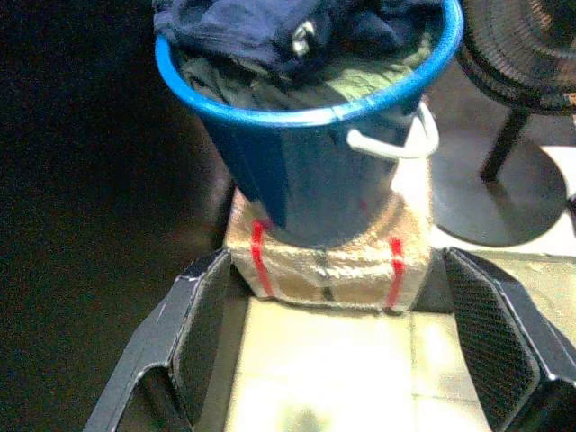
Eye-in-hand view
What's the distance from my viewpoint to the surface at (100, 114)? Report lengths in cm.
33.9 cm
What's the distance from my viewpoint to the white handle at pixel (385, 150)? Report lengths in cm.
33.0 cm
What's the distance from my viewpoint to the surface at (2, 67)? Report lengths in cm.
24.6 cm
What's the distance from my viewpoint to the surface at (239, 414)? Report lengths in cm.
70.2 cm
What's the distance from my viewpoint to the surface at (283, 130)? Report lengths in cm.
30.9 cm
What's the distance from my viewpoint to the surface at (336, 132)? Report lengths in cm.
31.5 cm
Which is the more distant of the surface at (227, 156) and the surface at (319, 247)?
the surface at (319, 247)
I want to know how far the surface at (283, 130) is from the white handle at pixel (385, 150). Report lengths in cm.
9.5 cm
